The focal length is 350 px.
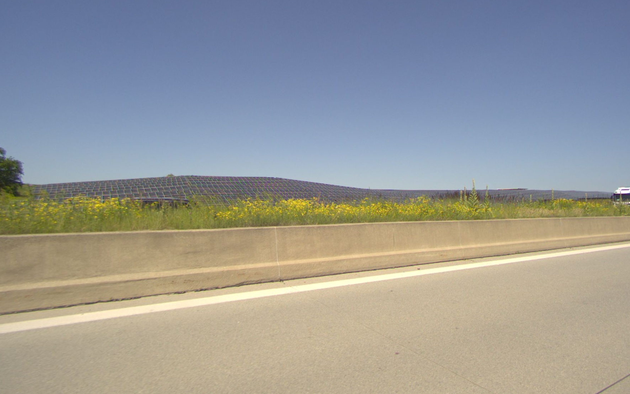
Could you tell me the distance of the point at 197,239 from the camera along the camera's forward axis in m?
5.56

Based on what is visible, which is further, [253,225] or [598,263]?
[598,263]

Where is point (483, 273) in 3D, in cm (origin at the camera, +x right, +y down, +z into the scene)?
(327, 142, 689)

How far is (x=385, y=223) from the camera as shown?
25.0 ft

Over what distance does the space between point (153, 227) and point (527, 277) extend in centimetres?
670

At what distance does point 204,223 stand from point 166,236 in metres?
0.92

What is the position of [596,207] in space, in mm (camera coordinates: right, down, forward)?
(11694, 393, 14778)

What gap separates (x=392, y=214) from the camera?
8356 millimetres

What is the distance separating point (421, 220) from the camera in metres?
8.21

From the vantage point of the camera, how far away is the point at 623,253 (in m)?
9.91

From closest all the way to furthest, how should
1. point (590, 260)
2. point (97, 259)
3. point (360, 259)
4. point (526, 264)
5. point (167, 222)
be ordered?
1. point (97, 259)
2. point (167, 222)
3. point (360, 259)
4. point (526, 264)
5. point (590, 260)

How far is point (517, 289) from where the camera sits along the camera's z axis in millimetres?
5818

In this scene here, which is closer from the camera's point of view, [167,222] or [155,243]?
[155,243]

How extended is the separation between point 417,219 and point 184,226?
5362 mm

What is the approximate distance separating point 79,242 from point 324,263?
392 cm

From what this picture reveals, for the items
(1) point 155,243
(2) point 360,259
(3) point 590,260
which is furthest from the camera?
(3) point 590,260

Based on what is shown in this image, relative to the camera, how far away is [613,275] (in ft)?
23.2

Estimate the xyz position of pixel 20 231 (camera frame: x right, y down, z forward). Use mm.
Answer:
(-3945, 441, 4654)

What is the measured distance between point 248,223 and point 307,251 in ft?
3.93

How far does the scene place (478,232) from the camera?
9.25 m

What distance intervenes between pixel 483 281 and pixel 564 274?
204cm

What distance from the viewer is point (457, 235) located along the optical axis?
8.82 meters

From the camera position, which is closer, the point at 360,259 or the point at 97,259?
the point at 97,259
